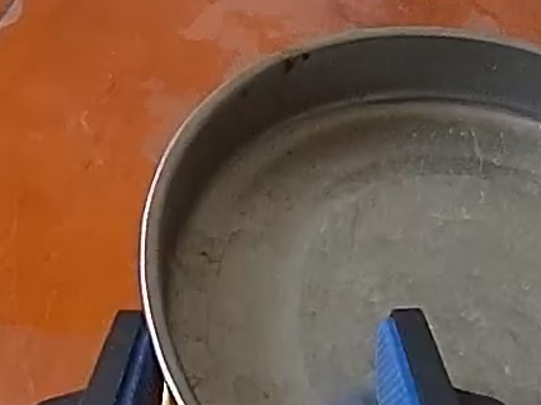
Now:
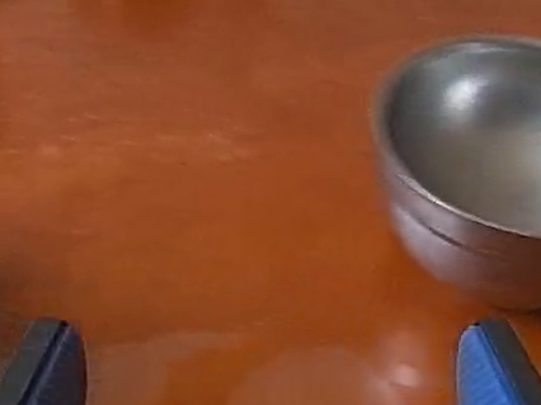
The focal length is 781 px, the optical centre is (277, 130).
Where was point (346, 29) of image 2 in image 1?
out of view
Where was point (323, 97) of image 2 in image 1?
out of view
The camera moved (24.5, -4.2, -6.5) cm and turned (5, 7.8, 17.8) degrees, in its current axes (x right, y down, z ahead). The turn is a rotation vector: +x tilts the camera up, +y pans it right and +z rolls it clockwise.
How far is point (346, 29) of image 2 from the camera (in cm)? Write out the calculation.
Match in image 1: out of view, so can't triangulate
Depth ~ 44.2 cm
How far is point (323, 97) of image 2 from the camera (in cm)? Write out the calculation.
Match in image 1: out of view, so can't triangulate
Depth ~ 39.1 cm
